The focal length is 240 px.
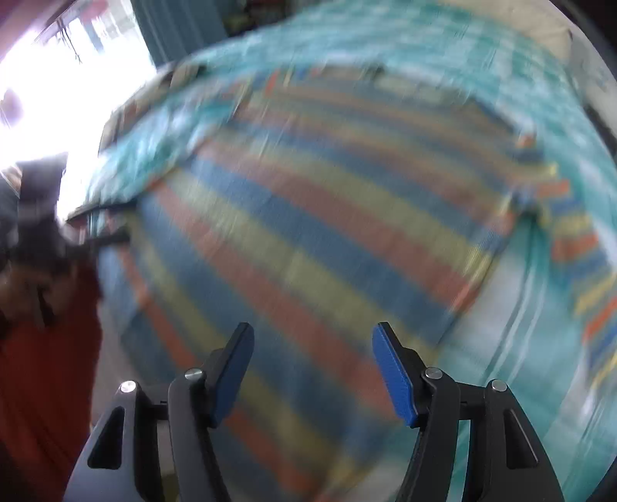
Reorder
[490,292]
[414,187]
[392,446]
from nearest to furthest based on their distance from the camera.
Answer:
[392,446], [490,292], [414,187]

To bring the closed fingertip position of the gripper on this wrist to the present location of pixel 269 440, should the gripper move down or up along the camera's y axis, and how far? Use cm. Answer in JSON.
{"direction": "down", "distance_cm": 6.9}

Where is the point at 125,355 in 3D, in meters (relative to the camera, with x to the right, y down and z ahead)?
(-0.161, 0.078, 0.148)

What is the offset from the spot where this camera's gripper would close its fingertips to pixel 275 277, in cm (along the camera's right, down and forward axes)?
(-2.5, -2.8, 2.4)

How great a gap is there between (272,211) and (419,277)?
115mm

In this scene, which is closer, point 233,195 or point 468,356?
point 468,356

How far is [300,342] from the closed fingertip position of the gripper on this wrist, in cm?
1.3

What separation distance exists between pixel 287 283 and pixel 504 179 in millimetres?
216

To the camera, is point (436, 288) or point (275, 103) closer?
point (436, 288)

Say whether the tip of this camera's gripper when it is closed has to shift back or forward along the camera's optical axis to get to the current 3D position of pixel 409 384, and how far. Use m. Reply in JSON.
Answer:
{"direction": "back", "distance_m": 0.062}

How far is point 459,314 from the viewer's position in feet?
0.414

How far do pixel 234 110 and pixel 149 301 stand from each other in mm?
277

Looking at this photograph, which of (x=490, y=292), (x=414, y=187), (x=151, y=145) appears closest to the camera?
(x=490, y=292)

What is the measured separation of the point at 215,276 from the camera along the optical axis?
0.161 m

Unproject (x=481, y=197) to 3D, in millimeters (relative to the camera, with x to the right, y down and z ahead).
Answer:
(139, -56, 154)

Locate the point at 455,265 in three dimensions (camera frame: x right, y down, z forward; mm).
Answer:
(95, 0, 137)

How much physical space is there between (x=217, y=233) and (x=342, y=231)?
0.318 ft

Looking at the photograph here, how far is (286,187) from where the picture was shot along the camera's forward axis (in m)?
0.184

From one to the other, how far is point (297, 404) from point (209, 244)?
0.427 ft

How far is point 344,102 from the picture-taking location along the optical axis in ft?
0.777

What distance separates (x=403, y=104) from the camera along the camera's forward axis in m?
0.220

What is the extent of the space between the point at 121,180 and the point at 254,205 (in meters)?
0.276

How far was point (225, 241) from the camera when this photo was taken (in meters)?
0.171

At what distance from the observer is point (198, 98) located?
13.65 inches

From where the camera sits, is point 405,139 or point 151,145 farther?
point 151,145

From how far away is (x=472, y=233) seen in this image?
0.470 feet

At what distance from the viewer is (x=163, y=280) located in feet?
0.550
